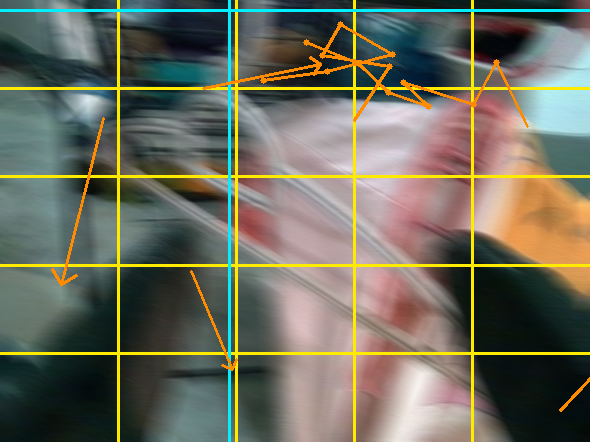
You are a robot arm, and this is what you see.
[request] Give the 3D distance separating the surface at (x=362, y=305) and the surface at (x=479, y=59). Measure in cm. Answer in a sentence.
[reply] The distance from the surface at (x=362, y=305) to the surface at (x=479, y=59) is 86.2 centimetres.
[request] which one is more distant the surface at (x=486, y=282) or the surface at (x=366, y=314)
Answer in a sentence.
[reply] Out of the surface at (x=486, y=282) and the surface at (x=366, y=314), the one further from the camera is the surface at (x=366, y=314).
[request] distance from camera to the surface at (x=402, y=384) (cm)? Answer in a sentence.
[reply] The camera is separated from the surface at (x=402, y=384) by 34.9 centimetres.
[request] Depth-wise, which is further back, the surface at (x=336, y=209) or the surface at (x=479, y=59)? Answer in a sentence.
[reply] Of the pair the surface at (x=336, y=209) and the surface at (x=479, y=59), the one farther out is the surface at (x=479, y=59).
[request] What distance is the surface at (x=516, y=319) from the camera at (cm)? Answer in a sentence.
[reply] From the viewpoint of this photo, the surface at (x=516, y=319) is 7.2 centimetres away.
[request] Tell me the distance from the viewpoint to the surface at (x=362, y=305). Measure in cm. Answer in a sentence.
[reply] The surface at (x=362, y=305) sits 34.9 centimetres from the camera.
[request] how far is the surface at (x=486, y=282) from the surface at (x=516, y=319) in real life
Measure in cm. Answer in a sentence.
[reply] The straight-line distance between the surface at (x=516, y=319) and the surface at (x=486, y=282) is 1.1 centimetres.
